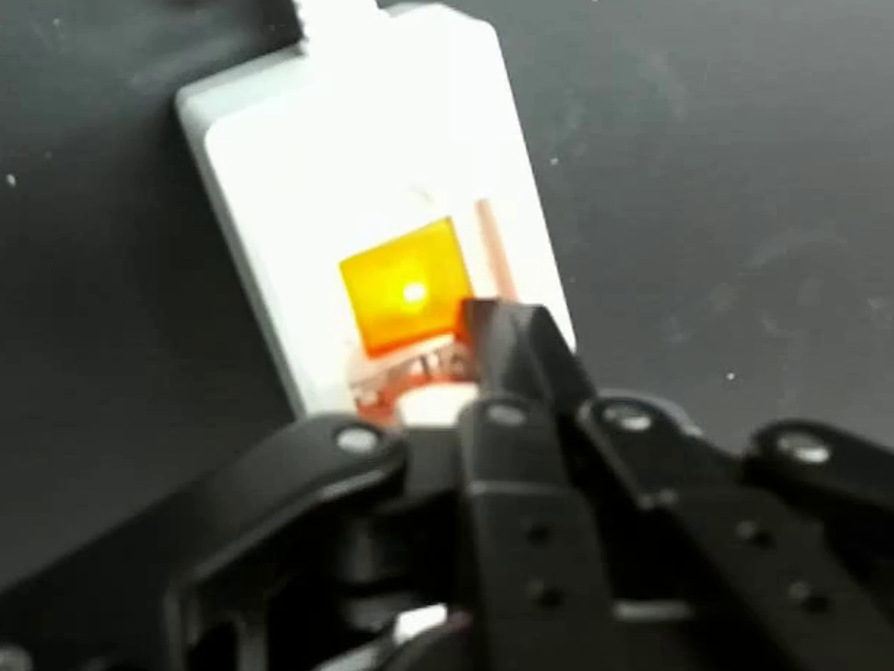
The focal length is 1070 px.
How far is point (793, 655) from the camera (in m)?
0.082
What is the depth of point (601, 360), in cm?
24.5
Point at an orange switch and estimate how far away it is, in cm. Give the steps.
Position in the image: (400, 287)
Edge pixels: (352, 308), (465, 270)
Size in the image = sqrt((465 - 352)^2 + (308 - 270)^2) = 119 px
True size ≈ 2.1 cm
Depth = focal length * true size / size in the image = 1070 * 2.1 / 119 = 18.9 cm
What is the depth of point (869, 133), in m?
0.245
